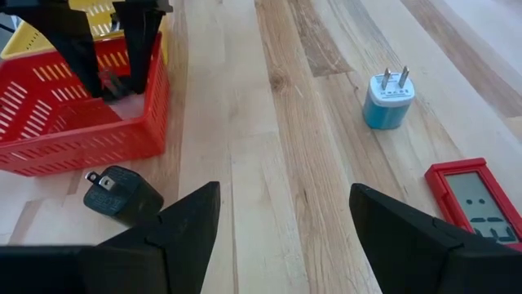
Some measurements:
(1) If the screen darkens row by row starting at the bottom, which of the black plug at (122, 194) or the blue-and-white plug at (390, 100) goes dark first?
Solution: the black plug
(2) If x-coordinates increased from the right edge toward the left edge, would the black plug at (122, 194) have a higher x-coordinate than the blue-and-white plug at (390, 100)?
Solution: yes
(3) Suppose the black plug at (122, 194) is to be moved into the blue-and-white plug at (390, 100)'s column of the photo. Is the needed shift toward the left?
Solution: no
